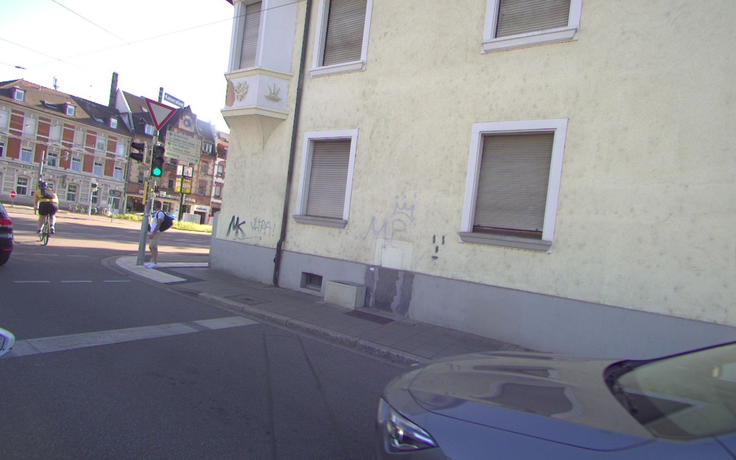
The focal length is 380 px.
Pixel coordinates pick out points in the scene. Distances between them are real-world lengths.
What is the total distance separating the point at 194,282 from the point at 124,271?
6.59 ft

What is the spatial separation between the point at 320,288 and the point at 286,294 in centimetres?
79

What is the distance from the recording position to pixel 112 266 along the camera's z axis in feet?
31.8

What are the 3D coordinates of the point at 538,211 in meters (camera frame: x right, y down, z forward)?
(2.84, -0.47, 6.35)

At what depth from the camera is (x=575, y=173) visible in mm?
5952

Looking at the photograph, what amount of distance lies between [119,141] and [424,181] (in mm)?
59773

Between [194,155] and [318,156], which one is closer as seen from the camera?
[318,156]

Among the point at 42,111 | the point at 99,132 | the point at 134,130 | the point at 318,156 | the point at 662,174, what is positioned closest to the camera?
the point at 662,174

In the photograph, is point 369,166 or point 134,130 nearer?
point 369,166

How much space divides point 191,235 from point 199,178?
137ft

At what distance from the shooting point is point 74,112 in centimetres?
4862

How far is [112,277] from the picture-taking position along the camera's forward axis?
27.1 ft

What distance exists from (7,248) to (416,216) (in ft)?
25.3

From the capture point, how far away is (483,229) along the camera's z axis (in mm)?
6845

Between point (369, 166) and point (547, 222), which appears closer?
point (547, 222)

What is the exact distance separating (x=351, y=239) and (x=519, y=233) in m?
3.35

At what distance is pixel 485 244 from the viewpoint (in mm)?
6539

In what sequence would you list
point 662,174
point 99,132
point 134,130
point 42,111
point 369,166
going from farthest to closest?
point 134,130, point 99,132, point 42,111, point 369,166, point 662,174

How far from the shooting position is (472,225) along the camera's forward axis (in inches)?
270

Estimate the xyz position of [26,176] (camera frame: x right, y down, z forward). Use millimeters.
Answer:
(-40966, -7284, 45161)

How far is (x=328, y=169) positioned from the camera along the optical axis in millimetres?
8670

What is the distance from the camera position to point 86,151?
164 feet

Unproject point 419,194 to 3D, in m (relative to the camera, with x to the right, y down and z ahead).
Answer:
(0.96, -0.86, 7.30)
